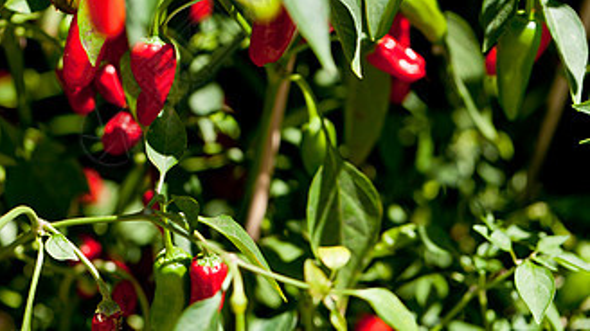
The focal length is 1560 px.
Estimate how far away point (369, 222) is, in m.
0.56
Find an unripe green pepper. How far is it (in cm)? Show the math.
Position in the image: (515, 62)
Edges: (508, 117), (524, 17)
Apparent size = √((524 - 508)² + (117 - 17)²) = 101 px
Actual size ≈ 3.8 cm
Distance = focal length · actual size / apparent size = 1560 · 3.8 / 101 = 58.7 cm
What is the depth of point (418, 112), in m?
0.76
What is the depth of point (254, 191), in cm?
64.4
